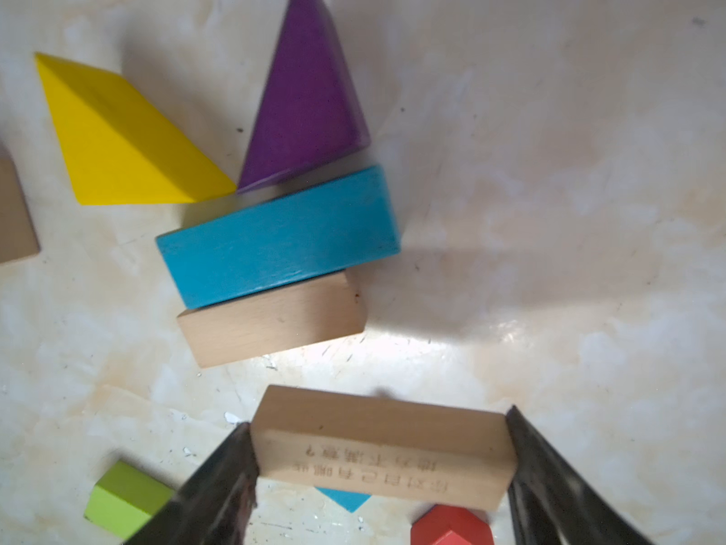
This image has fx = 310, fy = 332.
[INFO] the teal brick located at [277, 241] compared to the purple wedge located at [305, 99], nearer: the purple wedge
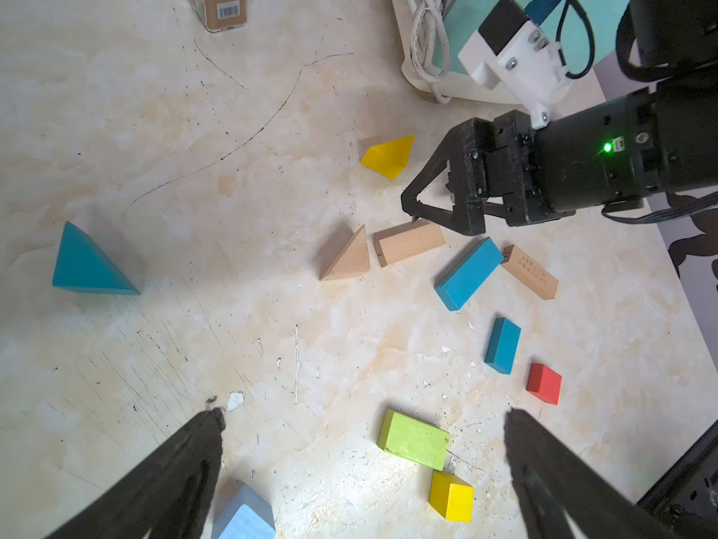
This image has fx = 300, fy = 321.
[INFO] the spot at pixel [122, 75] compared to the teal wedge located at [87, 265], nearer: the teal wedge located at [87, 265]
